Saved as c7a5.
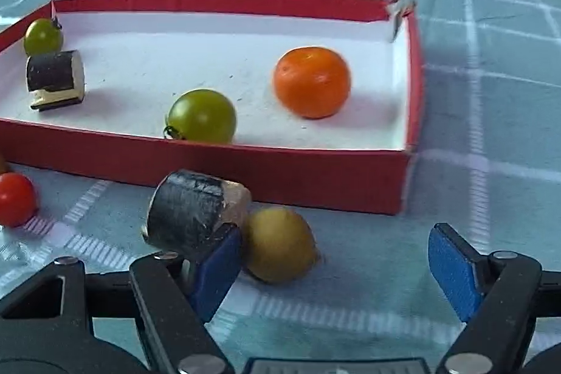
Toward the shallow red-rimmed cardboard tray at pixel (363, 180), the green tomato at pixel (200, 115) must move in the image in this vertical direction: down.
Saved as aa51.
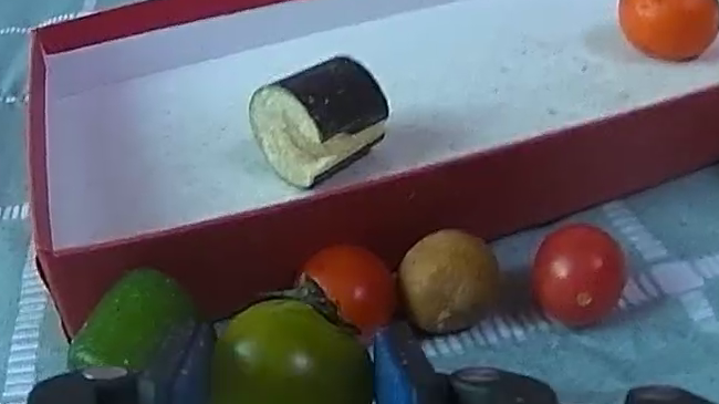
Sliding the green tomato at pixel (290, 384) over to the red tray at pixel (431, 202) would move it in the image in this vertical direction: up.
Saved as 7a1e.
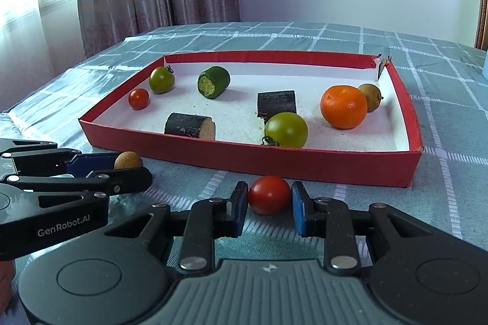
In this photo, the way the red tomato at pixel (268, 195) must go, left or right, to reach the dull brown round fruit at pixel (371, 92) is right.
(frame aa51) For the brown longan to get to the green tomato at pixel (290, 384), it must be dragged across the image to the left.
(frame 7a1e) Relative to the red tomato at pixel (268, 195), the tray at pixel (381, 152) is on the right in the image.
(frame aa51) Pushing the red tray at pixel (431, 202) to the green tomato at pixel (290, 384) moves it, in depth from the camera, closer
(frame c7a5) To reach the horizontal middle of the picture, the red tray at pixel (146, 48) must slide right.
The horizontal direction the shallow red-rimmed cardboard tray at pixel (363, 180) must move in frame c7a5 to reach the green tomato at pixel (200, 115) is left.
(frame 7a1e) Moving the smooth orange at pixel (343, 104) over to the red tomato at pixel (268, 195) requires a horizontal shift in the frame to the left.
